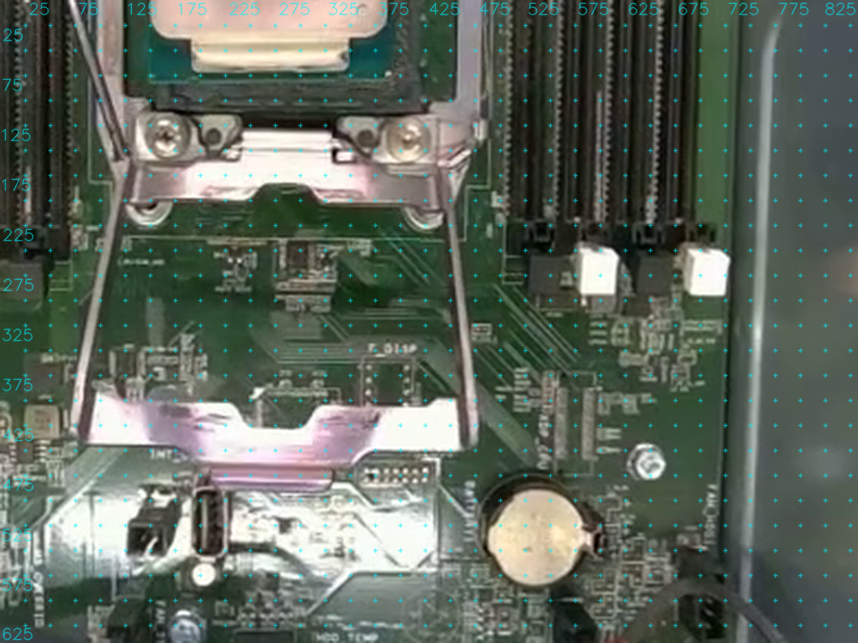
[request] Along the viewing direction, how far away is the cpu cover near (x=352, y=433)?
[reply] 131 mm.
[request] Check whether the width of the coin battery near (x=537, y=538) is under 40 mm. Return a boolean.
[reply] True
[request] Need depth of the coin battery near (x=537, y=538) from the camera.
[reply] 175 mm.
